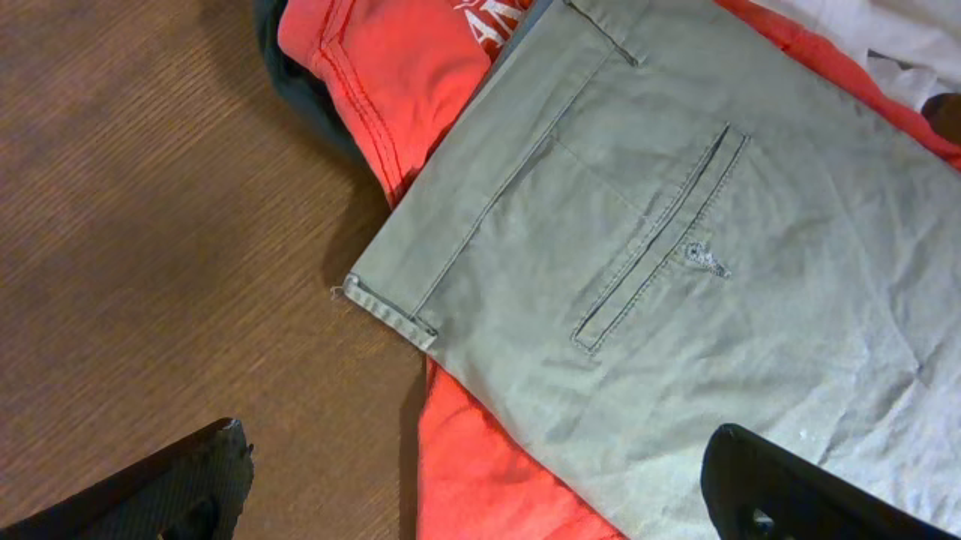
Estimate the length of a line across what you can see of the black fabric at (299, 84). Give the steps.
True size ≈ 1.8 cm
Edge pixels: (279, 95), (315, 77)
Size in the image = √((315 - 279)² + (95 - 77)²) = 40 px
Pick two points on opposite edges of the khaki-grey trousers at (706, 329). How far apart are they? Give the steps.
True size ≈ 25.2 cm
Edge pixels: (586, 499), (864, 108)
Size in the image = √((864 - 586)² + (499 - 108)²) = 480 px
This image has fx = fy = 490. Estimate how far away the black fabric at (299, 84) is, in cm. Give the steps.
Distance from the camera = focal length · true size / size in the image = 490 · 1.8 / 40 = 22.1 cm
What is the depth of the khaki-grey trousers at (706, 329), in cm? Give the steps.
Distance from the camera = focal length · true size / size in the image = 490 · 25.2 / 480 = 25.7 cm
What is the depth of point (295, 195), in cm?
25.4
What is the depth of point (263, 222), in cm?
25.1
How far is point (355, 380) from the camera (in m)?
0.248
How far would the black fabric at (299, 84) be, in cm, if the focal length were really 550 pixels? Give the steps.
Distance from the camera = focal length · true size / size in the image = 550 · 1.8 / 40 = 24.8 cm
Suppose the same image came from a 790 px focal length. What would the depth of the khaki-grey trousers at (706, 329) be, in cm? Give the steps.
Distance from the camera = focal length · true size / size in the image = 790 · 25.2 / 480 = 41.5 cm
